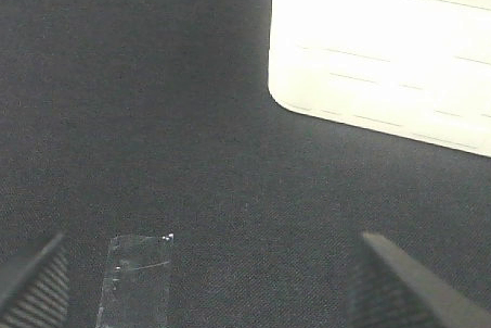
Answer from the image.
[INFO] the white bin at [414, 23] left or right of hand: Right
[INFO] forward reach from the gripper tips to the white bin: 24 cm
